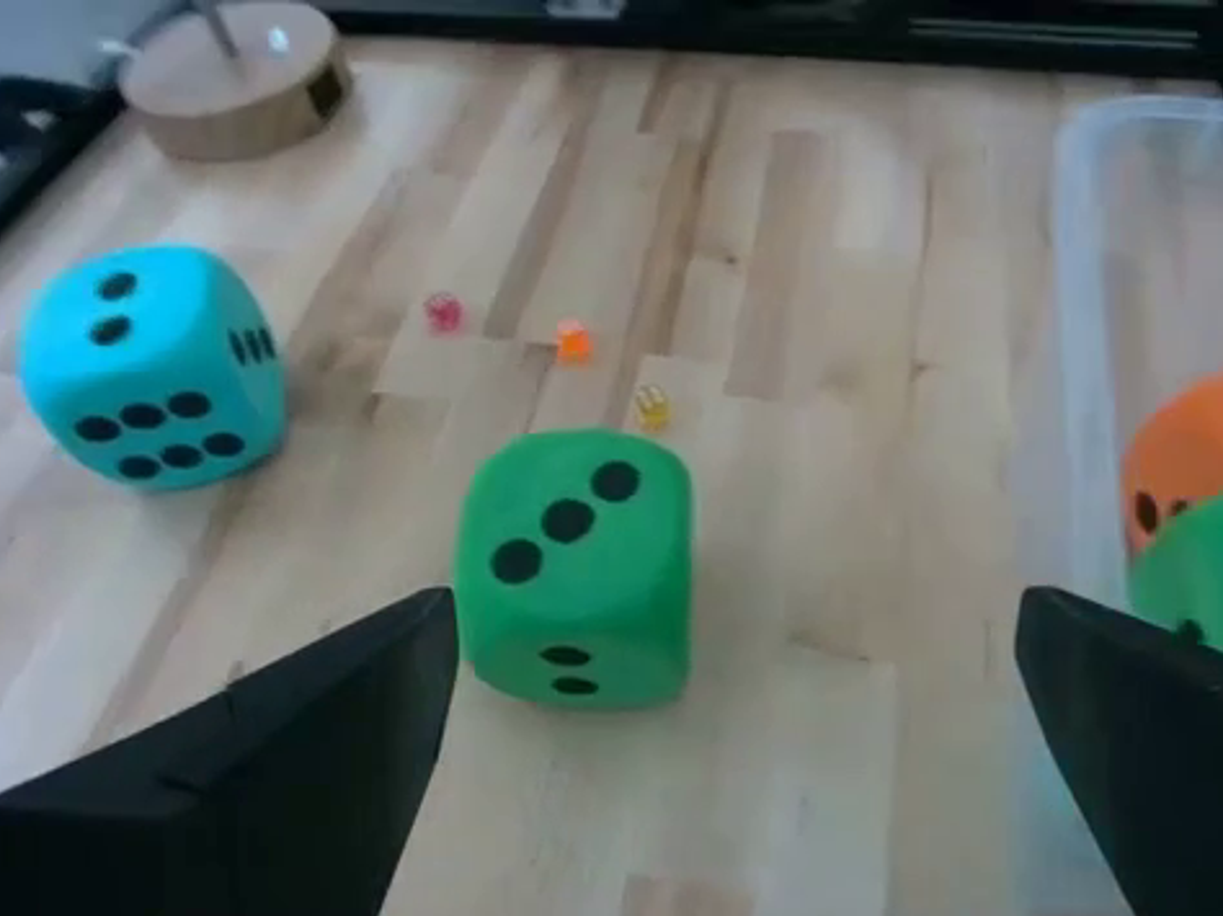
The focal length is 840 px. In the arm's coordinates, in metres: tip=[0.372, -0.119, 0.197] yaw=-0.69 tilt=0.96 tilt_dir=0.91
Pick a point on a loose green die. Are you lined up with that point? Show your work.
Loose green die: pixel (576, 568)
Spot straight below the gripper: (722, 885)
Error right in the picture ≈ -0.045 m
Error up in the picture ≈ 0.080 m
Picture right, in the arm's axes = (cos(yaw), sin(yaw)) = (cos(-0.69), sin(-0.69)) = (0.771, -0.637)
Picture up, in the arm's axes = (-sin(yaw), cos(yaw)) = (0.637, 0.771)
Move = error right × picture right + error up × picture up = -0.045 × (0.771, -0.637) + 0.080 × (0.637, 0.771) = (0.016, 0.090) m
Goal = tip + move = (0.372, -0.119) + (0.016, 0.090) = (0.388, -0.029) m
Distance to move = √(0.016² + 0.090²) = 0.091 m
Lined up (within 0.02 m)? 0.091 ≥ 0.02, so no
